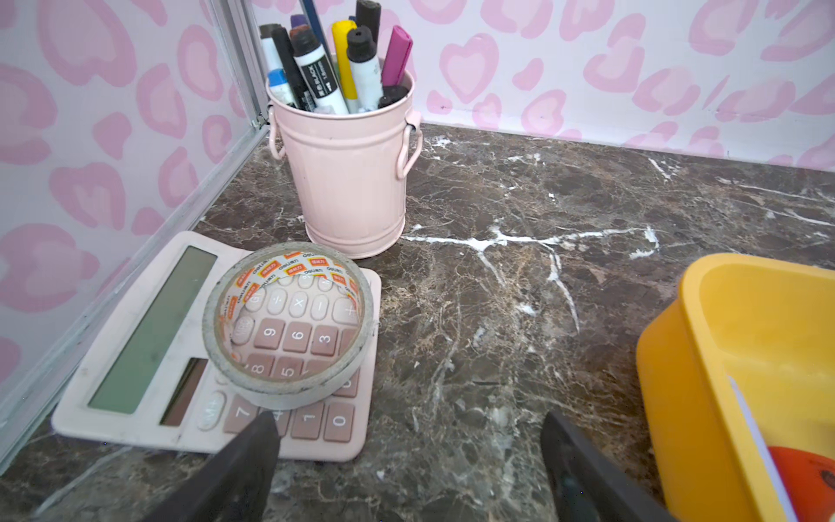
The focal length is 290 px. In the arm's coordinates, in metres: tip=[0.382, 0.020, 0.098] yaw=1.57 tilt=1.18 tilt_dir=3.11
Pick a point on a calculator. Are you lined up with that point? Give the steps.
Calculator: at (148, 344)
Spot straight below the gripper: (399, 466)
Error right in the image ≈ -0.140 m
Error up in the image ≈ 0.049 m
Image right, in the arm's axes = (cos(yaw), sin(yaw)) = (cos(1.57), sin(1.57)) = (0.001, 1.000)
Image up, in the arm's axes = (-sin(yaw), cos(yaw)) = (-1.000, 0.001)
Move = error right × image right + error up × image up = -0.140 × (0.001, 1.000) + 0.049 × (-1.000, 0.001) = (-0.049, -0.140) m
Goal = tip + move = (0.382, 0.020) + (-0.049, -0.140) = (0.333, -0.120) m
Length of the move = √((-0.049)² + (-0.140)²) = 0.148 m
Lined up (within 0.02 m)? 0.148 ≥ 0.02, so no
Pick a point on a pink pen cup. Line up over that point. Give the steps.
Pink pen cup: at (353, 181)
Spot straight below the gripper: (399, 466)
Error right in the image ≈ -0.035 m
Error up in the image ≈ 0.139 m
Image right, in the arm's axes = (cos(yaw), sin(yaw)) = (cos(1.57), sin(1.57)) = (0.001, 1.000)
Image up, in the arm's axes = (-sin(yaw), cos(yaw)) = (-1.000, 0.001)
Move = error right × image right + error up × image up = -0.035 × (0.001, 1.000) + 0.139 × (-1.000, 0.001) = (-0.139, -0.035) m
Goal = tip + move = (0.382, 0.020) + (-0.139, -0.035) = (0.243, -0.015) m
Length of the move = √((-0.139)² + (-0.035)²) = 0.143 m
Lined up before the move (within 0.02 m)? 0.143 ≥ 0.02, so no
